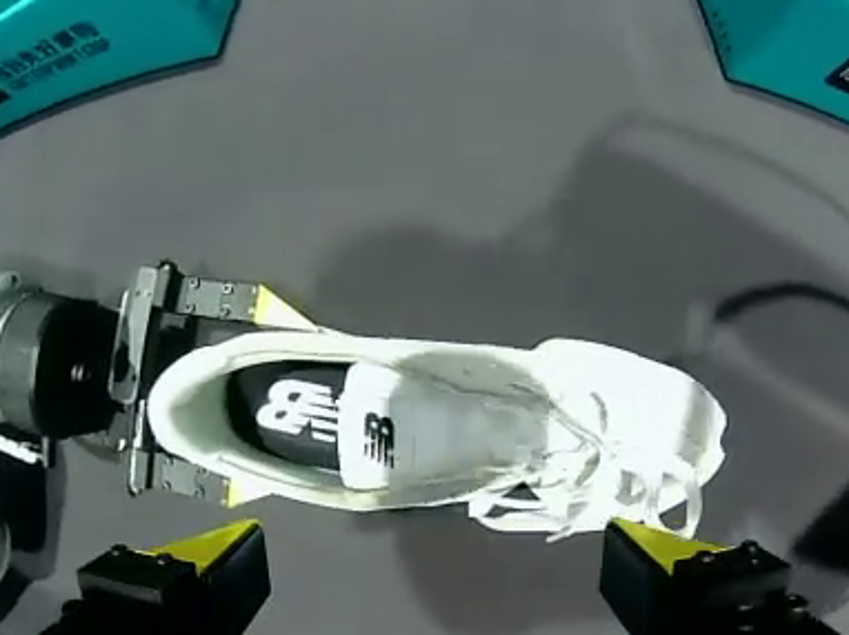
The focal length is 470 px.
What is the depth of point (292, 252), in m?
0.285
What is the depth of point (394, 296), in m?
0.282
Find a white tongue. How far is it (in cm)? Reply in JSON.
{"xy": [412, 427], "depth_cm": 18.6}
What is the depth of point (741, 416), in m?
0.271
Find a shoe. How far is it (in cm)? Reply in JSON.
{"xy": [561, 438], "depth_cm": 19.7}
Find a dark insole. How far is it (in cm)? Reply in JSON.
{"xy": [283, 405], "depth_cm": 24.1}
